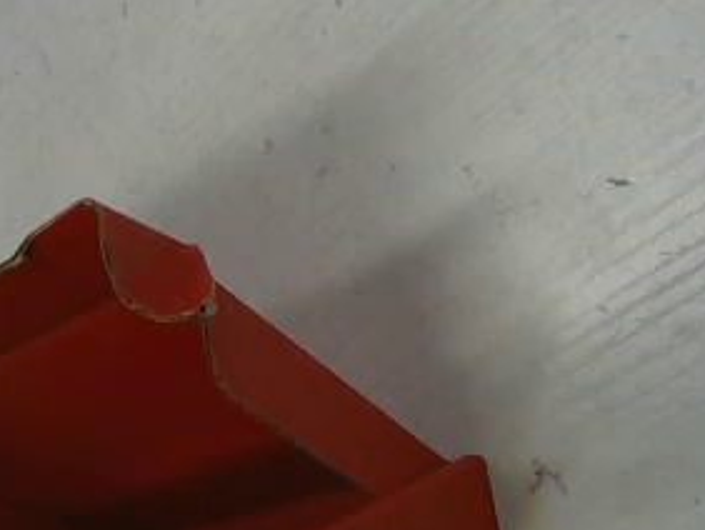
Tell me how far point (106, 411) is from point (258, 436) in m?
0.031

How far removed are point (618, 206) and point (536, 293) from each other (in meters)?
0.023

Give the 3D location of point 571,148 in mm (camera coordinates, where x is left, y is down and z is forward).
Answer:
(-40, -21, 182)

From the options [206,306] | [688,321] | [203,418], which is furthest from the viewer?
[203,418]

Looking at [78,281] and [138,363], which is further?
[138,363]

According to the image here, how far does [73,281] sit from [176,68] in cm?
9.4

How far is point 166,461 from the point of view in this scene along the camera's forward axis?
0.682ft

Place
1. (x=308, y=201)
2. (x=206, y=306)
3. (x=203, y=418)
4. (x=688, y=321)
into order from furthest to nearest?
(x=308, y=201) → (x=203, y=418) → (x=688, y=321) → (x=206, y=306)

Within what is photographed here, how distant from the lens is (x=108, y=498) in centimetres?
22.5

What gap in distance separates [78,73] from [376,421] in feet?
0.432

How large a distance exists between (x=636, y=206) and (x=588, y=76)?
2.5 centimetres

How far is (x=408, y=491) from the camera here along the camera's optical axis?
0.572 feet

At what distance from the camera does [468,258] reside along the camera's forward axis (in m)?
0.196

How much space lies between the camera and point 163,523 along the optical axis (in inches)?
9.10

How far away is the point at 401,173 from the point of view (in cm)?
20.4

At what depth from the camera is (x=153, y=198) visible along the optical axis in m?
0.245

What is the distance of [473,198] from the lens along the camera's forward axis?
194mm

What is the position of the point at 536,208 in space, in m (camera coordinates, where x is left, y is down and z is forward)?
(-0.034, -0.010, 0.187)

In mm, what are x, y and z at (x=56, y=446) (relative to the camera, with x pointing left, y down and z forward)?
(63, 39, 207)

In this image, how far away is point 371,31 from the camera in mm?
206

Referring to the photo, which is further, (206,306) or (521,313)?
(521,313)

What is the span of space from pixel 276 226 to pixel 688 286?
0.302 feet
